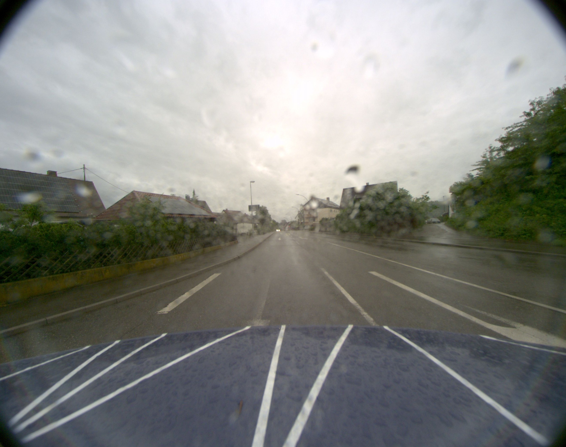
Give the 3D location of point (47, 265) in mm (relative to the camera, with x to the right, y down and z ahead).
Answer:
(-5932, 999, 4975)

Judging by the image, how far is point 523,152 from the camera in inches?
463

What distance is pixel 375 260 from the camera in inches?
335

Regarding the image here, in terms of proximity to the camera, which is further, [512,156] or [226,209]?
[226,209]

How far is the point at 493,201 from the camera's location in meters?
15.8

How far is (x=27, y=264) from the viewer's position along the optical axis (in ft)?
15.6

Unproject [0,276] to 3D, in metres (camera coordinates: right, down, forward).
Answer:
(-6.19, 1.10, 4.34)

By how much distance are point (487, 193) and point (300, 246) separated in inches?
803

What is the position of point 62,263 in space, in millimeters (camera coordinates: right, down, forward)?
(-5834, 1009, 5237)

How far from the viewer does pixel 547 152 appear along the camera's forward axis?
34.7 ft

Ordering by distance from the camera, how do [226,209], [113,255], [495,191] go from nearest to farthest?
[113,255] < [495,191] < [226,209]

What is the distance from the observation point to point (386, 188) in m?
20.8

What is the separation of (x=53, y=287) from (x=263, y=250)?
959 centimetres

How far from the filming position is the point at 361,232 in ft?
79.8

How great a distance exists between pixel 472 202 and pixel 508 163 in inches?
517

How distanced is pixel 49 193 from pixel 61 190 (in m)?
1.18

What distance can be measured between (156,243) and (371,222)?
2084cm

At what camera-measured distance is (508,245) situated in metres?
10.9

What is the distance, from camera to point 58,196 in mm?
21523

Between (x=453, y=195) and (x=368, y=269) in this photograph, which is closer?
(x=368, y=269)

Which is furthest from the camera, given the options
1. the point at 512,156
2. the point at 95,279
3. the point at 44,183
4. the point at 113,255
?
the point at 44,183

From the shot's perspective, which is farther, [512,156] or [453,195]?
[453,195]

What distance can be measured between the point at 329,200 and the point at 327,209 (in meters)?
9.96
